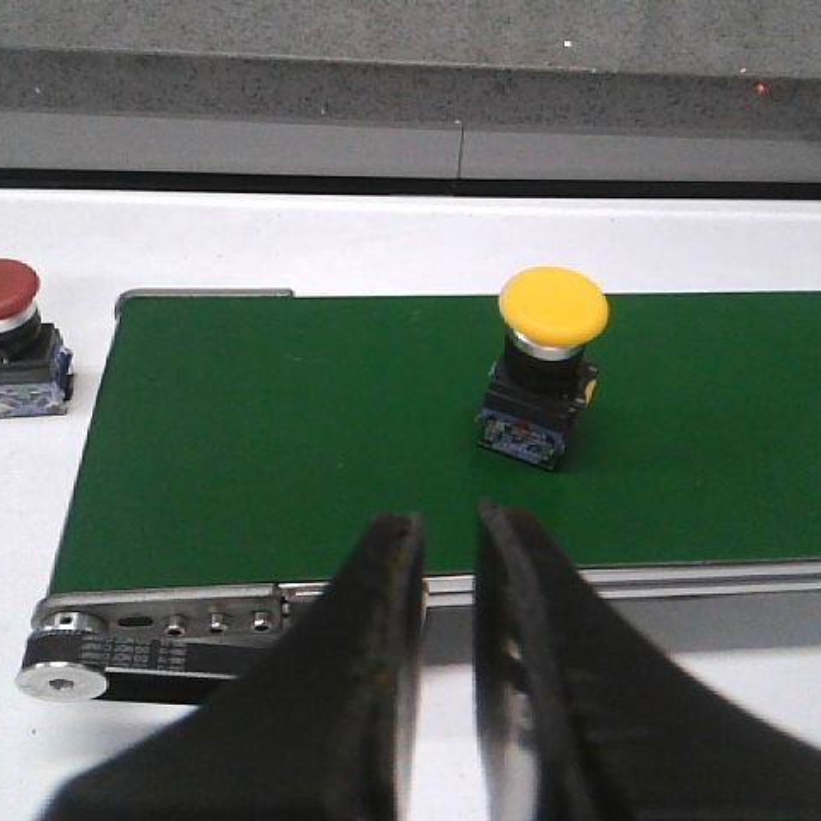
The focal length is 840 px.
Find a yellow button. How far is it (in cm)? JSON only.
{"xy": [553, 307], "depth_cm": 28.8}
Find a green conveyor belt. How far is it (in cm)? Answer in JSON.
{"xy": [758, 426], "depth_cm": 35.7}
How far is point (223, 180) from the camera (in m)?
0.564
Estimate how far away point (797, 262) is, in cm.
55.0
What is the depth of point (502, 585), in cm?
10.1
